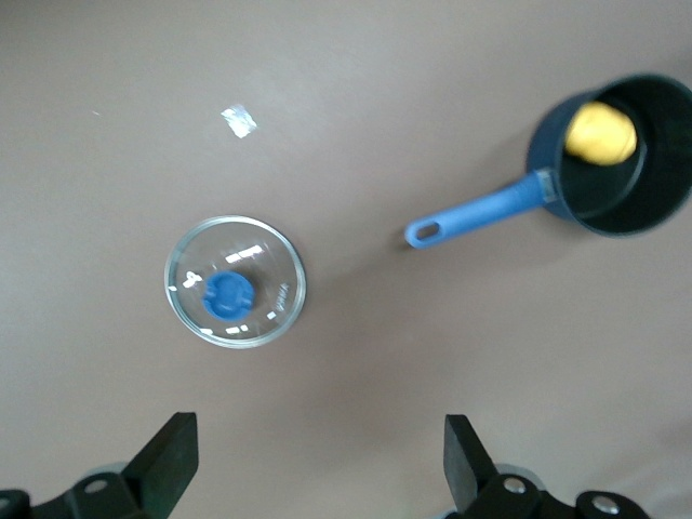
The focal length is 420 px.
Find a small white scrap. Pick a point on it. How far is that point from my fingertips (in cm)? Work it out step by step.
Where the fingertips would meet: at (323, 422), depth ≈ 16.4 cm
Small white scrap: at (236, 116), depth ≈ 48.2 cm
Ahead = object depth - fingertip depth = 48.2 - 16.4 = 31.8 cm
Right of the fingertips ≈ -12.0 cm
Down from the fingertips ≈ -23.3 cm
Distance = √(ahead² + right² + down²) = √(31.8² + (-12.0)² + (-23.3)²) = 41.2 cm
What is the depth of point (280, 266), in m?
0.531
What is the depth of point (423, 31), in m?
0.472
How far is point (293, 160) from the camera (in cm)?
49.9
